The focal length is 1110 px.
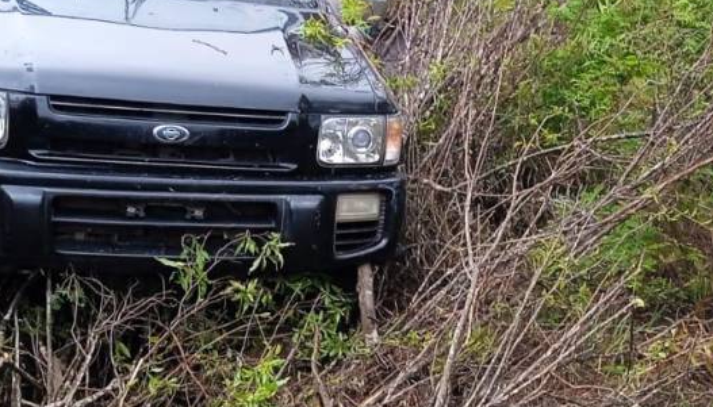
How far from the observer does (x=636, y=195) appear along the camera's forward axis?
12.9 ft

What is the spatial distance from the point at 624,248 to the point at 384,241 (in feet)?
3.11

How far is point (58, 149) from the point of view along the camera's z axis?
10.8 ft

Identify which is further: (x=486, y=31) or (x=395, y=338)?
(x=486, y=31)

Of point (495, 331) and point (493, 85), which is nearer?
point (495, 331)

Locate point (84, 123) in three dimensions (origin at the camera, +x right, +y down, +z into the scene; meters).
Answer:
(-0.79, -0.24, 3.26)

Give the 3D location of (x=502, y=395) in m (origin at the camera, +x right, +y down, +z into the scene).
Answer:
(0.40, 0.53, 3.10)

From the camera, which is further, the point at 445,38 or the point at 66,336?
the point at 445,38

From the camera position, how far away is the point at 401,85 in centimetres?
405

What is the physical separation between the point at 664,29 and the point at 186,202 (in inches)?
103

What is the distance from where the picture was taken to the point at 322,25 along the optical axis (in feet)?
13.0

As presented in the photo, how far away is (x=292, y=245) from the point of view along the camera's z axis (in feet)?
11.2

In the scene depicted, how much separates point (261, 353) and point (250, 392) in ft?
1.49

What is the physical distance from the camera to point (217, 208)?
3.37 m

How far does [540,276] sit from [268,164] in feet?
3.05

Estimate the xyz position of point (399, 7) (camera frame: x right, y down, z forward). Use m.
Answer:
(0.18, -0.83, 4.65)

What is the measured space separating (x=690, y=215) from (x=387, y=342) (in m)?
1.25

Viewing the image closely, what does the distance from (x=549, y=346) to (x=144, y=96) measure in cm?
142

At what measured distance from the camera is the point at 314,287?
364 cm

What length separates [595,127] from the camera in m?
4.35

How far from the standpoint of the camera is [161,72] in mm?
3384
